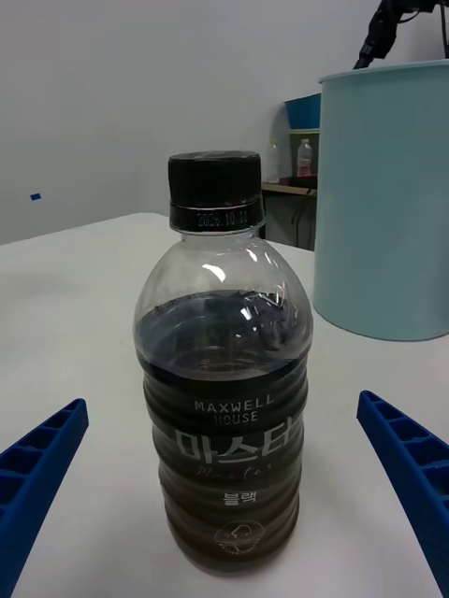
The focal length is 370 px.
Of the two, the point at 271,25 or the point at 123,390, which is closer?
the point at 123,390

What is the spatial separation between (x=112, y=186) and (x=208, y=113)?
53.6 cm

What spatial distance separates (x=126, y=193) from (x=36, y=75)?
45.4cm

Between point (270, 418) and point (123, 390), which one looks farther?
point (123, 390)

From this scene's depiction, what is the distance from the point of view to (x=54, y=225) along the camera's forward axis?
1.238 m

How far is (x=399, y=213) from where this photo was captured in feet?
0.956

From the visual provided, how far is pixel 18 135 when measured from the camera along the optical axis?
107.9 cm

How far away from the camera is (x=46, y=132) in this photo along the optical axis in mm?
1128

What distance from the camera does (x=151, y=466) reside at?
9.00 inches

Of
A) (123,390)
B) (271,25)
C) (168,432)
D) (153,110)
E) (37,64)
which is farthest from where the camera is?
(271,25)

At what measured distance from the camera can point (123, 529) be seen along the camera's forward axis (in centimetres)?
19.3

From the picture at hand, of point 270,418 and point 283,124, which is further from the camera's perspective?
point 283,124

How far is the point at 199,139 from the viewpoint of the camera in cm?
154.3

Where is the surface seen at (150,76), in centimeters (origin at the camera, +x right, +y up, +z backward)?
(-25.2, 81.3, -130.6)

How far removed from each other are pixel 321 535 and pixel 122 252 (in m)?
0.517

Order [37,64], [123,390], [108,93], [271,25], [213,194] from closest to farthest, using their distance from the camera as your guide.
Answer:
[213,194]
[123,390]
[37,64]
[108,93]
[271,25]

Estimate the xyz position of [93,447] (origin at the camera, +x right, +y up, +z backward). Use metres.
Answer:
(-0.085, -0.097, -0.245)

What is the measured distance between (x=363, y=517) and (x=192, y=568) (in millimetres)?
92

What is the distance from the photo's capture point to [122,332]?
37.9cm

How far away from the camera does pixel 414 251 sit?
0.301 m

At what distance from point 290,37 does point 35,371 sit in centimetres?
197.6

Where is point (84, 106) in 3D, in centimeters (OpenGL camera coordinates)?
(-44.2, 63.7, -118.5)
